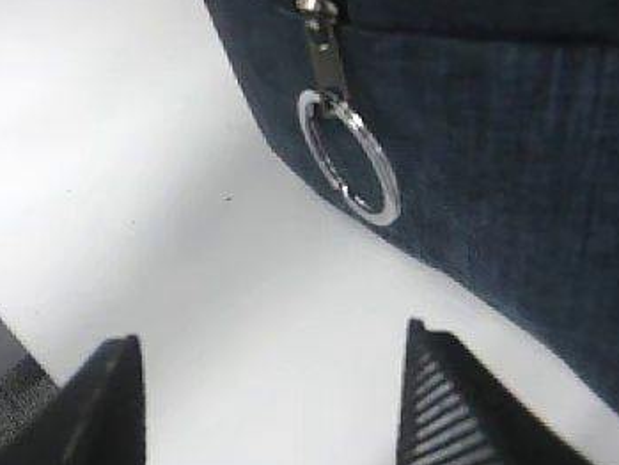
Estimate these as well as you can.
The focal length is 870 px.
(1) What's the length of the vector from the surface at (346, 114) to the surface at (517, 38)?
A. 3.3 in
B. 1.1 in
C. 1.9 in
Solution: C
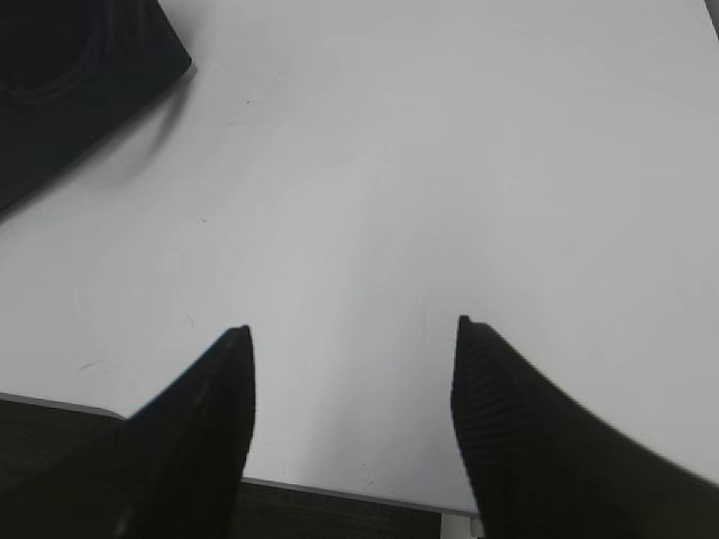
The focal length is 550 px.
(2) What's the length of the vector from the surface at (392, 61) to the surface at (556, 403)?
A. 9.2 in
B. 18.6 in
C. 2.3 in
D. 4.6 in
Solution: B
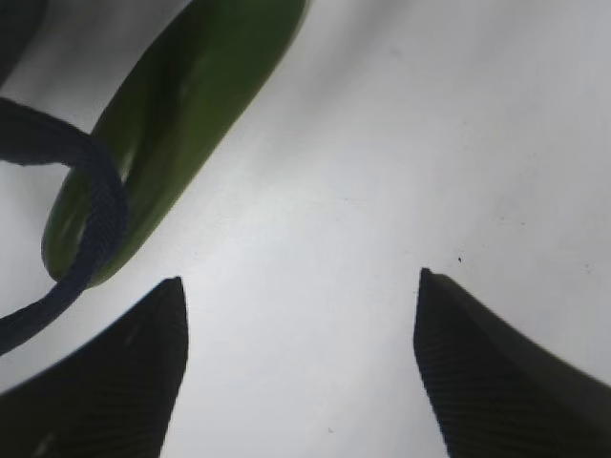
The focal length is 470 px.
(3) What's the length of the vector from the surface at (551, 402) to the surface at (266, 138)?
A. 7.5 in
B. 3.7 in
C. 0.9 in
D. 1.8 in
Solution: A
